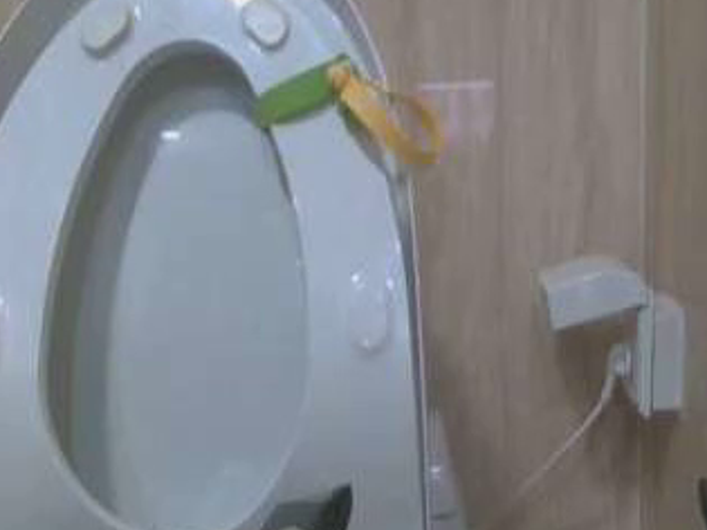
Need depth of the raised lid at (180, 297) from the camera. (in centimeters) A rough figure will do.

Close to 67 centimeters.

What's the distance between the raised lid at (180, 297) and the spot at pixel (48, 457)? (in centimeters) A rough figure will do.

About 14 centimeters, straight-line.

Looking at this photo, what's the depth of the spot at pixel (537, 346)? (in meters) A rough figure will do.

About 0.92 meters.

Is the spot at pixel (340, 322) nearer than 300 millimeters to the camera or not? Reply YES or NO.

NO

